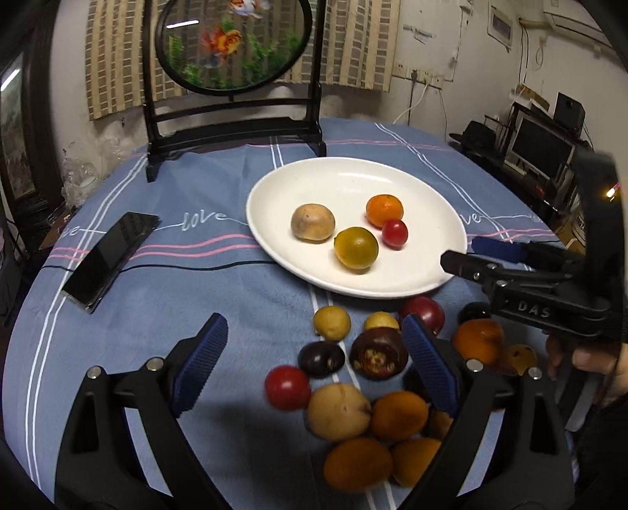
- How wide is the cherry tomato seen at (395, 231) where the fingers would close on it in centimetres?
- About 2.7 centimetres
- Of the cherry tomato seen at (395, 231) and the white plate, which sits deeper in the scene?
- The white plate
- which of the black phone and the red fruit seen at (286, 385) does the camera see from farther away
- The black phone
